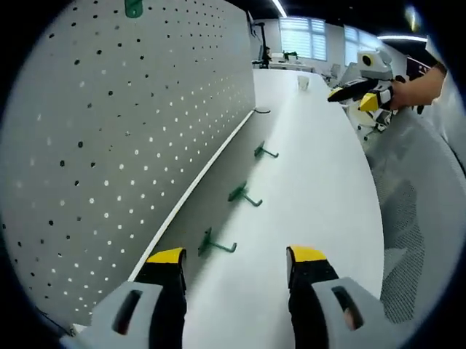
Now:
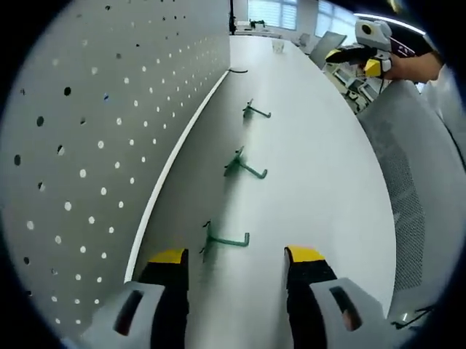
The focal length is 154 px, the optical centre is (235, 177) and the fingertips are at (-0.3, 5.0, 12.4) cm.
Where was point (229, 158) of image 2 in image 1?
[234, 187]
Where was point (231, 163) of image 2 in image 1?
[235, 192]
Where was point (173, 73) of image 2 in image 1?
[199, 120]
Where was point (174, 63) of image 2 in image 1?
[199, 109]
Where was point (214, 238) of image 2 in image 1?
[211, 242]
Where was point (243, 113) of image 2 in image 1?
[254, 153]
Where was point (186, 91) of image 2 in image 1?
[210, 134]
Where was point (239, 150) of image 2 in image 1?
[242, 183]
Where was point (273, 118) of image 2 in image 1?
[281, 157]
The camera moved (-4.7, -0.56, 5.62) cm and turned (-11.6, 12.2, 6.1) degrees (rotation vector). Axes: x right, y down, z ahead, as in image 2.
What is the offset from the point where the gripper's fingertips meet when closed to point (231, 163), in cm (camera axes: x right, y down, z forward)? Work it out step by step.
In image 1: (235, 192)
Lens distortion: small
With the camera's turn undone = (235, 192) rotated by (11.6, -12.2, -6.1) degrees = (202, 162)
Parallax in x = 202 - 231 = -29 px
Pixels from centre = 202 - 235 = -33 px
Depth = (focal length * move right - pixels from centre * move ahead) / parallax = (154 * (-4.7) - (-33) * 5.62) / (-29) = (-723.8 - (-185.46)) / (-29) = -538.34 / (-29) = 18.6 cm
Right of the camera = (x - centre x) * depth / focal length = (231 - 235) * 18.6 / 154 = -0.5 cm
Down from the camera = (y - centre y) * depth / focal length = (163 - 177) * 18.6 / 154 = -1.7 cm
From the fingertips = (right, down, depth) - fingertips = (-0.5, -1.7, 18.6) - (-0.3, 5.0, 12.4) = (-0.2, -6.7, 6.2) cm
Between the fingers? no
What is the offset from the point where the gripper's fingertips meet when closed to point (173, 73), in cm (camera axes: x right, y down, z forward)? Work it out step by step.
In image 1: (199, 120)
Lens distortion: too large to triangulate
Depth by eye ~ 14.7 cm
Right of the camera ~ -7.6 cm
Down from the camera ~ -12.8 cm
From the fingertips = (right, down, depth) - fingertips = (-7.6, -12.8, 14.7) - (-0.3, 5.0, 12.4) = (-7.3, -17.8, 2.3) cm
Between the fingers? no
